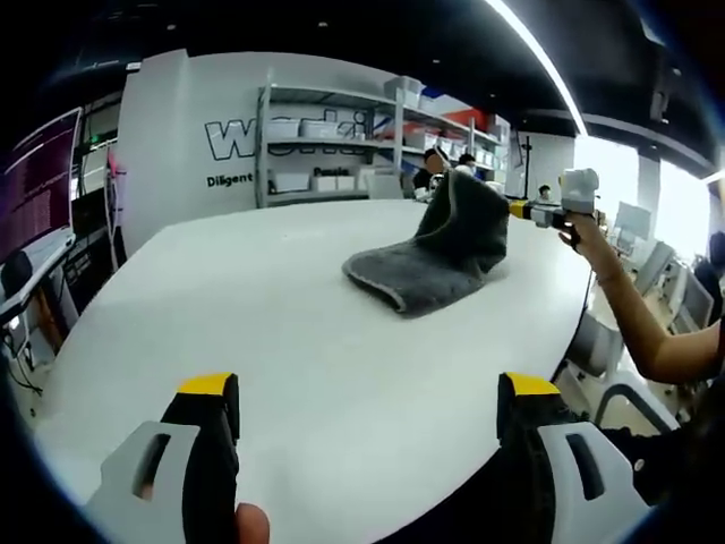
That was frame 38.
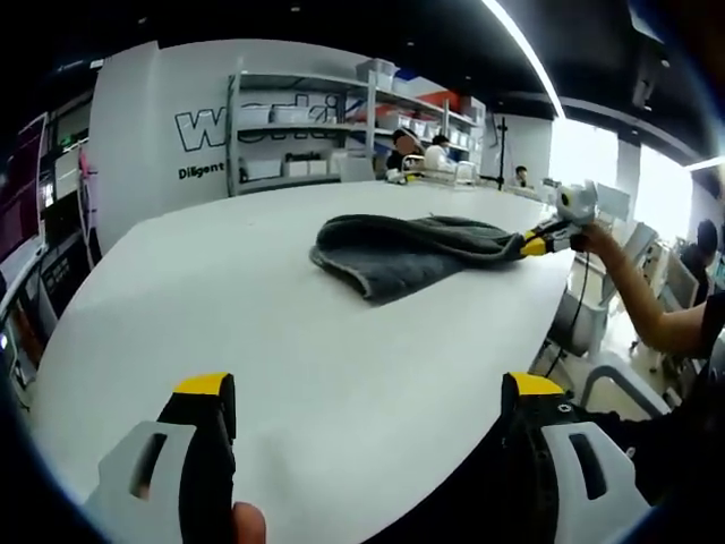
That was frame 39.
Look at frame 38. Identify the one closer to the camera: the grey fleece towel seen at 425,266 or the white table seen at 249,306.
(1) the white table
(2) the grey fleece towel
(1) the white table
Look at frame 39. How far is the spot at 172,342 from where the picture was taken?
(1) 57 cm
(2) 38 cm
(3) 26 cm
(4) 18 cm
(4) 18 cm
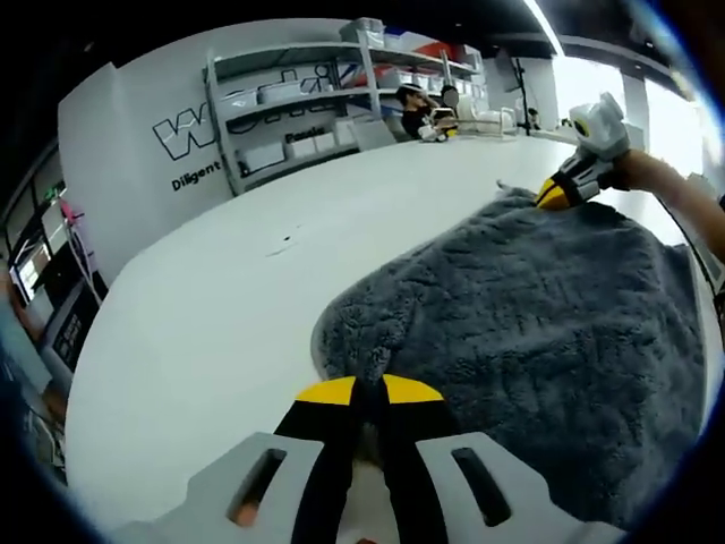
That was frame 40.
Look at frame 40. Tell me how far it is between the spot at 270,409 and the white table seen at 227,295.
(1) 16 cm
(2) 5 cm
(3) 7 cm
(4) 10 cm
(1) 16 cm
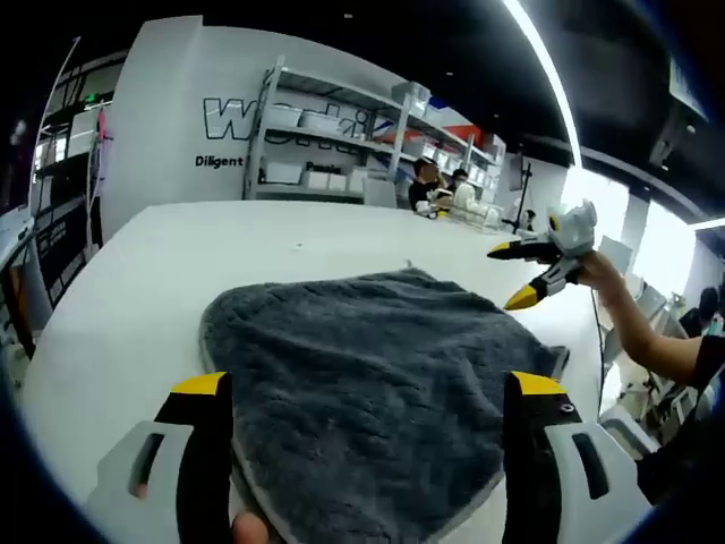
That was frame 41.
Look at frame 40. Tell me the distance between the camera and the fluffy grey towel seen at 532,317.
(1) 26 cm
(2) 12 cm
(2) 12 cm
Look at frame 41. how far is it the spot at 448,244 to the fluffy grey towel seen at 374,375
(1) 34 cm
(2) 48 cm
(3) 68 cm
(3) 68 cm
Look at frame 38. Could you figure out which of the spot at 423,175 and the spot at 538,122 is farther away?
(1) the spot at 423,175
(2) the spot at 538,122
(2) the spot at 538,122
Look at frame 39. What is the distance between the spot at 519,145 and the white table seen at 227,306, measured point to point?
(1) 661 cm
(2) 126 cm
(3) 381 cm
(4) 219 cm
(1) 661 cm
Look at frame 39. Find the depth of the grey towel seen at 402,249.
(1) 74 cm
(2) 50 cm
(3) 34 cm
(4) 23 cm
(3) 34 cm
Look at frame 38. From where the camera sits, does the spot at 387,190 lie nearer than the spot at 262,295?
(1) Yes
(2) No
(2) No
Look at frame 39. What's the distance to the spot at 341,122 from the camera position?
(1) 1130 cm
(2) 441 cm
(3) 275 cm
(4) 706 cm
(3) 275 cm
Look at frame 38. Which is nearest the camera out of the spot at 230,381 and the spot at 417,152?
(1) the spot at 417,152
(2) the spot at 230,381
(2) the spot at 230,381
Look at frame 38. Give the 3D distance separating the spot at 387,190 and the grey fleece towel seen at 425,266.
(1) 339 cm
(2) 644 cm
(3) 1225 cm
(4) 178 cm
(4) 178 cm
